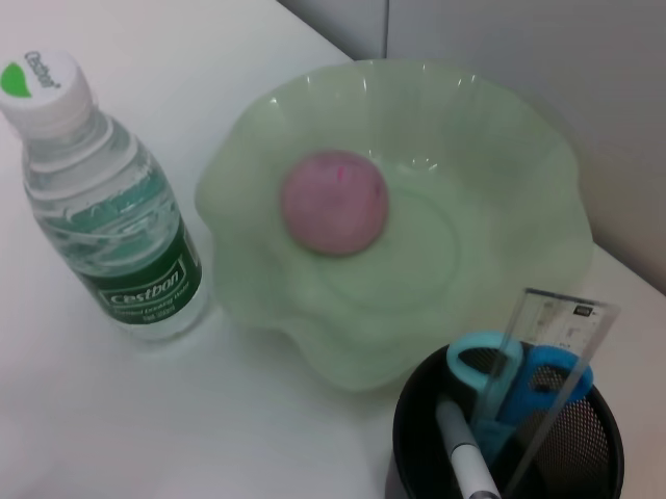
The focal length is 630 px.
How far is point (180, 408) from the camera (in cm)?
34.0
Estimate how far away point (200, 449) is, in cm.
32.9
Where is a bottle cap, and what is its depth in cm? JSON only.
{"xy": [47, 103], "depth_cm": 21.7}
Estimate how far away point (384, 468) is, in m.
0.322
